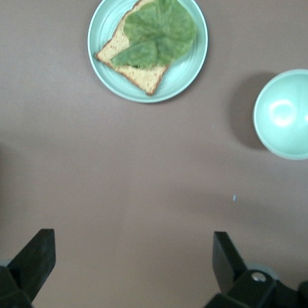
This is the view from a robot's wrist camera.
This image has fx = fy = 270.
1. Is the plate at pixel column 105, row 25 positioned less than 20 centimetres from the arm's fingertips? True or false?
False.
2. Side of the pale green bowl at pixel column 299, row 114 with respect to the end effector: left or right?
right
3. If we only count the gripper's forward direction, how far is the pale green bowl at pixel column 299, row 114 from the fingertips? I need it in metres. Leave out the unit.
0.293
